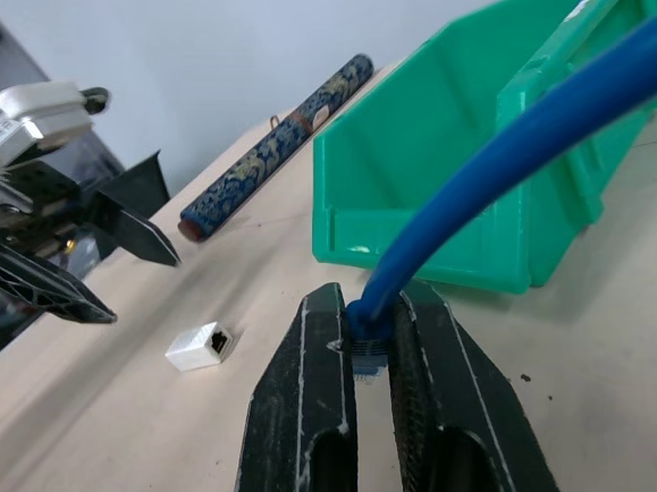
greater camera distance (point (x=76, y=100), point (x=421, y=213)) = point (x=76, y=100)
greater camera distance (point (x=575, y=227), point (x=364, y=314)) = point (x=575, y=227)
greater camera distance (point (x=276, y=174), point (x=569, y=24)) = point (x=276, y=174)
depth of point (x=226, y=474) = 7.2 inches
straight-line distance point (x=226, y=474) to point (x=569, y=24) = 8.7 inches
